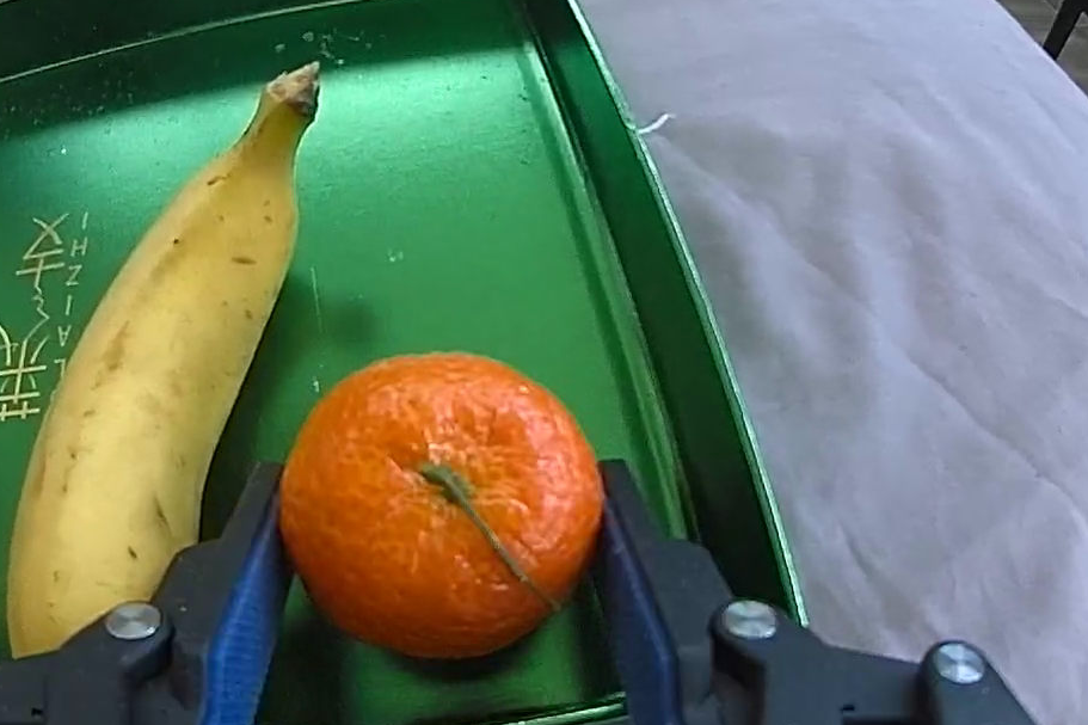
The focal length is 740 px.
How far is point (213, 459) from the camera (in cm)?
13.8
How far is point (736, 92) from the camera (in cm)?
18.6
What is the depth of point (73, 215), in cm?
18.3
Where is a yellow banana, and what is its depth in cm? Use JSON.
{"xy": [164, 373], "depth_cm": 12.5}
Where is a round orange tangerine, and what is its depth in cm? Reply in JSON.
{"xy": [444, 504], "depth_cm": 9.3}
